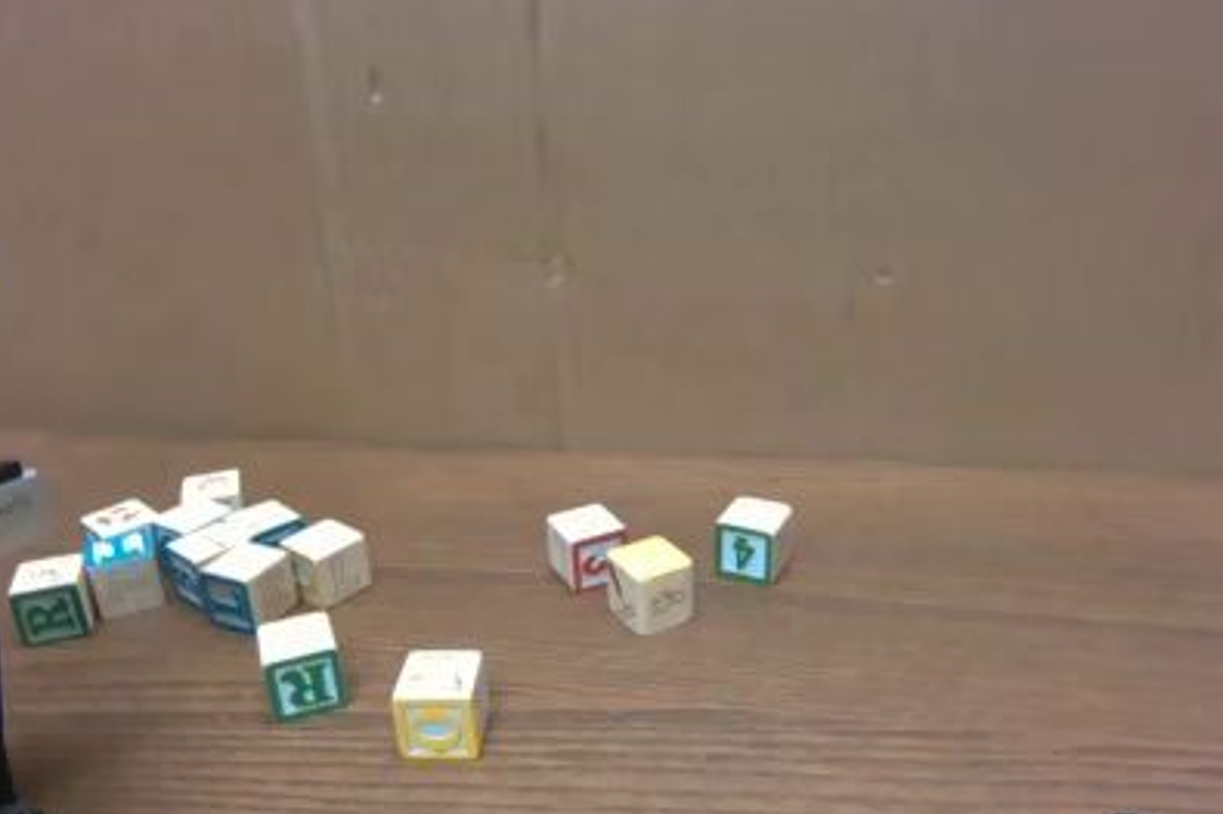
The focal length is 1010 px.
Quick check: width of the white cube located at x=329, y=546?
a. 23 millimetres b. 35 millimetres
b
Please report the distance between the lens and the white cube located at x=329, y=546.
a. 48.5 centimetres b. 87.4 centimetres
a
